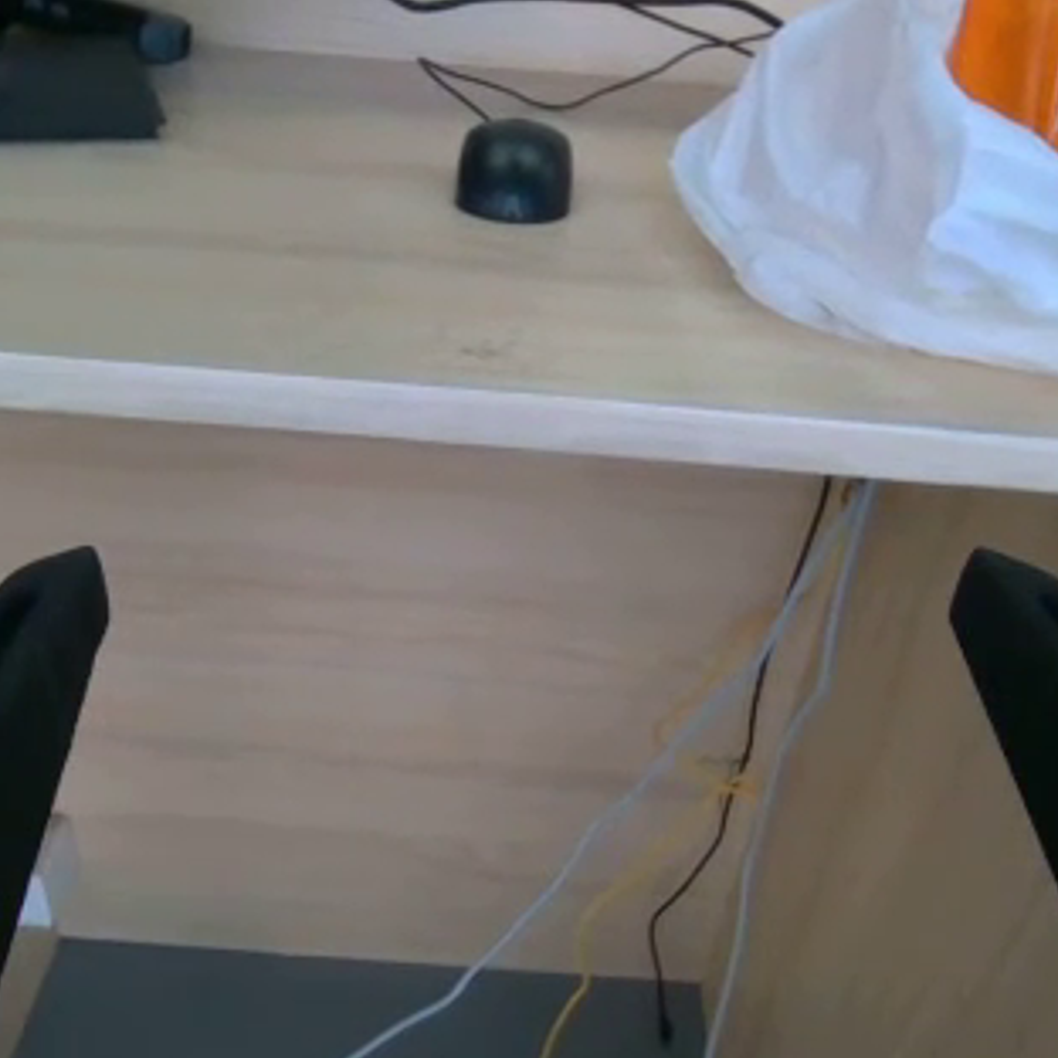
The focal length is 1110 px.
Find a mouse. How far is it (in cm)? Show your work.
Location: (513, 164)
Edge pixels: (459, 171), (571, 171)
Span in the image = 571 - 459 = 112 px
Actual span ~ 4.7 cm
Distance = focal length * actual span / span in the image = 1110 * 4.7 / 112 = 46.6 cm
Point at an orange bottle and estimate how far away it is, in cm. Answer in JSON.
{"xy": [1005, 79], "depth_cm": 41.3}
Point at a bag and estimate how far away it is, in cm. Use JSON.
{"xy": [988, 279], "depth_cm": 31.5}
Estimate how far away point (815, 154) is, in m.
0.381
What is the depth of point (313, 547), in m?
0.901
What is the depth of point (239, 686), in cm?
100.2
